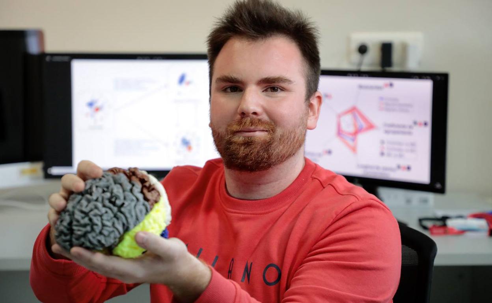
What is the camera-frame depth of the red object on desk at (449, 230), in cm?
157.9
